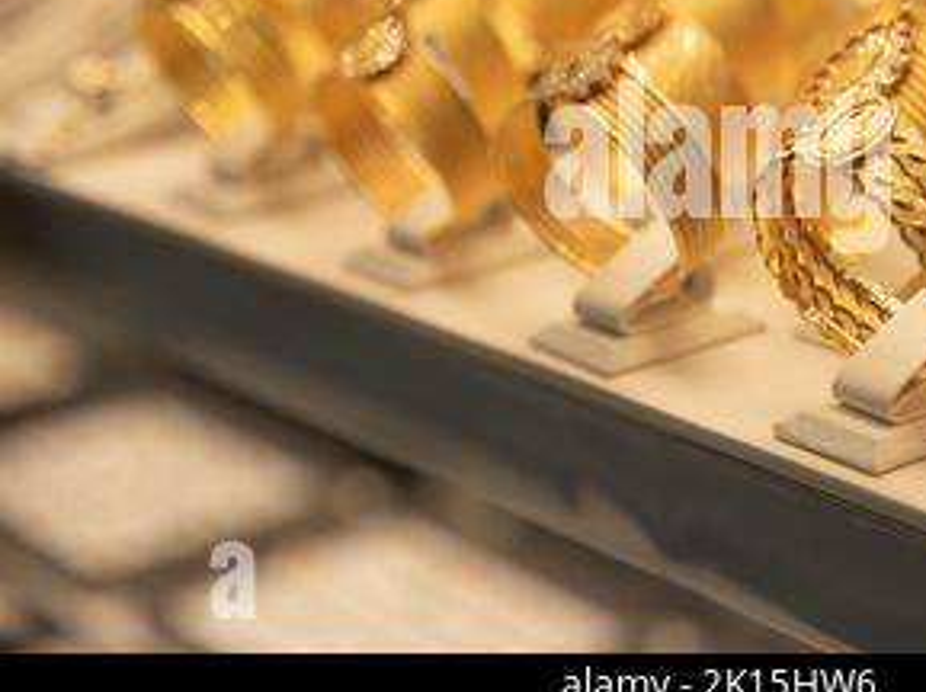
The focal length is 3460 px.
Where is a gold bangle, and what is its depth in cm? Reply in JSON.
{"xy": [911, 177], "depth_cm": 72.1}
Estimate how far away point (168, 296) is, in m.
0.963
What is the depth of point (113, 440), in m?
0.941
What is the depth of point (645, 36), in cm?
81.4
